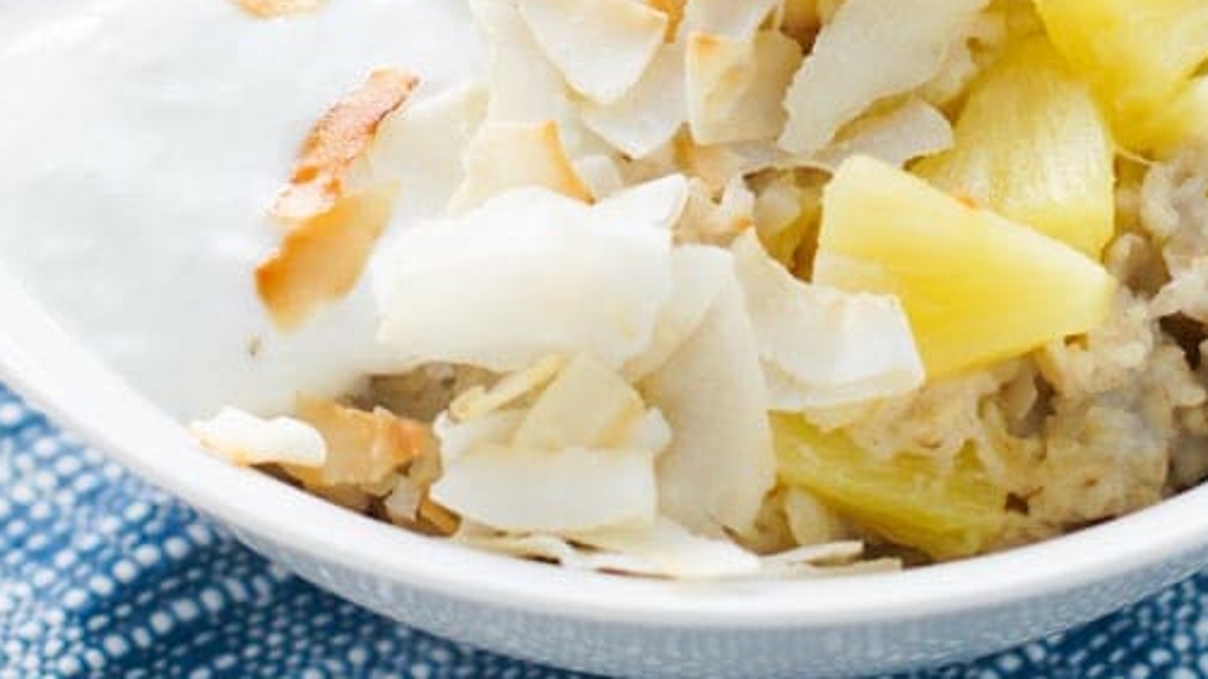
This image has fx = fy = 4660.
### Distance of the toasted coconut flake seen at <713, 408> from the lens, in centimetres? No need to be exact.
Approx. 39 centimetres.

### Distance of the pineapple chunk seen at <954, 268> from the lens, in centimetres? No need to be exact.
Approx. 39 centimetres.

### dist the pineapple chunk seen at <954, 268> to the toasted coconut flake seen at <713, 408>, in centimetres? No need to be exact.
Approx. 2 centimetres.

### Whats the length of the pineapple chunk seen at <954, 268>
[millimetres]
Approx. 25 millimetres.

